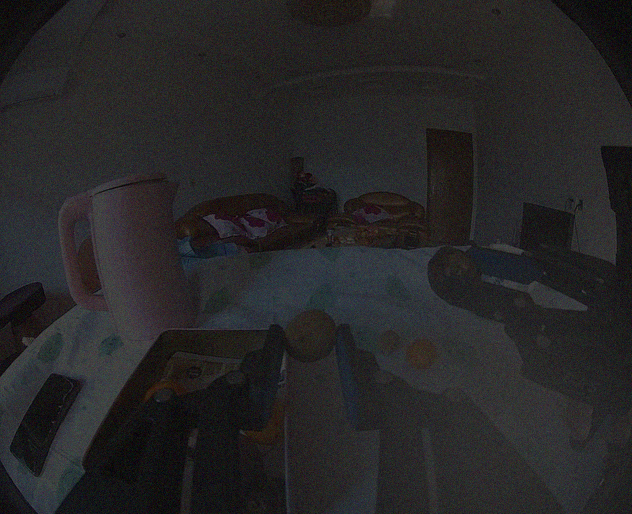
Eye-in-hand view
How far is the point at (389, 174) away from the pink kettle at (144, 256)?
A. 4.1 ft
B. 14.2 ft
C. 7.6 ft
B
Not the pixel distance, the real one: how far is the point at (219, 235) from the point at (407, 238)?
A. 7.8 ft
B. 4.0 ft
A
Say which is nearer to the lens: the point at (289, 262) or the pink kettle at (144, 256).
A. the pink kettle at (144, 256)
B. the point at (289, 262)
A
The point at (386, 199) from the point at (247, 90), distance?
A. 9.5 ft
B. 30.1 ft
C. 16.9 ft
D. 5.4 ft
A
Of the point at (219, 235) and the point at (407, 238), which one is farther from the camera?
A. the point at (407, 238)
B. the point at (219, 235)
A
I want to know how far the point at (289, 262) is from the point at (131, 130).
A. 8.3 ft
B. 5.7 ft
A
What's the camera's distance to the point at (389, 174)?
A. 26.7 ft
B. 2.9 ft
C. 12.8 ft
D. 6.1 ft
C
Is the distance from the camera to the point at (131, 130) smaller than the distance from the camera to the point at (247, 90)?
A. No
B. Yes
B
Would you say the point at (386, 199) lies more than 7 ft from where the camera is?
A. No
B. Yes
B
